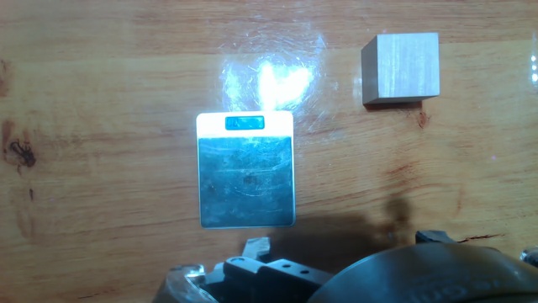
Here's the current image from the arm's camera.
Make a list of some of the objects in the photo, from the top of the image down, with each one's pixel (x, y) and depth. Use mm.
1. gray metal cube: [399, 67], 365 mm
2. digital pocket scale: [246, 163], 413 mm

